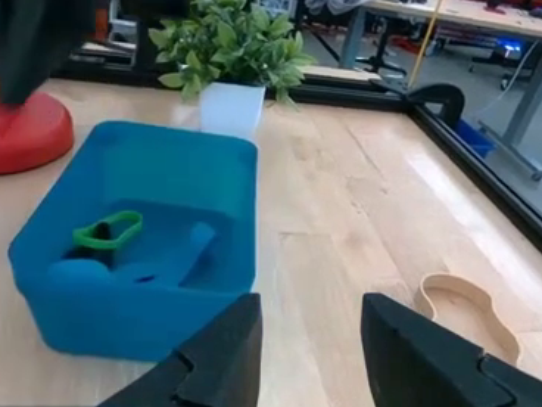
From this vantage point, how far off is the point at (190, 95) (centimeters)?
45.1 centimeters
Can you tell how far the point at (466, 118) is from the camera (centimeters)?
320.6 centimeters
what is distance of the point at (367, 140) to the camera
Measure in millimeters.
611 millimeters
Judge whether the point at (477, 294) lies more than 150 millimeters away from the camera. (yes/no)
yes
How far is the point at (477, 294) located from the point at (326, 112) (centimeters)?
37.0 centimeters
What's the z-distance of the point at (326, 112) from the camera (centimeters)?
66.8 centimeters
